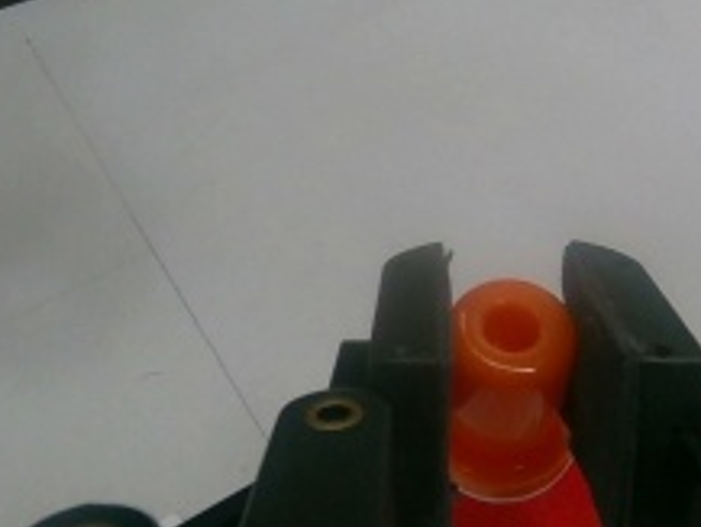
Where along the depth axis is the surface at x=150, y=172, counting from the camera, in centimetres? 27.5cm.
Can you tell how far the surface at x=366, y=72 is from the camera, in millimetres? 296mm.
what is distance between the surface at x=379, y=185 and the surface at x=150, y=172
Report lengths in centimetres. 9.0cm.
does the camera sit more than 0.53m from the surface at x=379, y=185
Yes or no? No.
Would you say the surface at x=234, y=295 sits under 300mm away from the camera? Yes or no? Yes.
